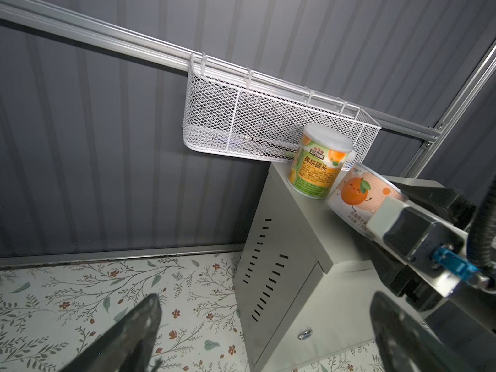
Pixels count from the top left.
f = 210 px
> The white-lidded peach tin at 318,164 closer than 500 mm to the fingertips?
Yes.
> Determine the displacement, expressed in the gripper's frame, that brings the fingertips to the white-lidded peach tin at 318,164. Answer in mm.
Go 80 mm right, 25 mm down and 218 mm forward.
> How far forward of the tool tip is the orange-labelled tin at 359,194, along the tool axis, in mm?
151 mm more.
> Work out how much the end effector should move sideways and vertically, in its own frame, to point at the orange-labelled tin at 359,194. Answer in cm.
The in-plane displacement from the gripper axis to the orange-labelled tin at 359,194 amounts to 11.2 cm right and 3.2 cm down.
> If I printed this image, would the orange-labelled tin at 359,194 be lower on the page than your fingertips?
No.
